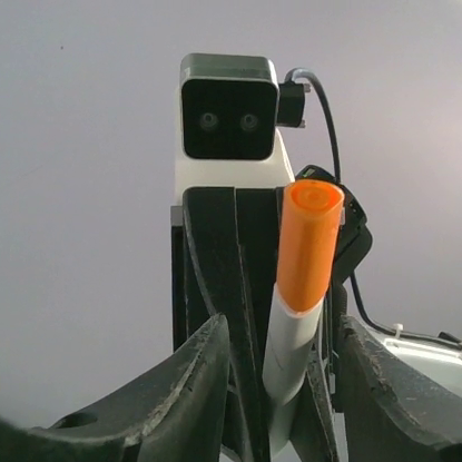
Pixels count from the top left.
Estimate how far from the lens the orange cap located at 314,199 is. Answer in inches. 3.9 in.
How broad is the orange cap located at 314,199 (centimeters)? 1.2 cm.
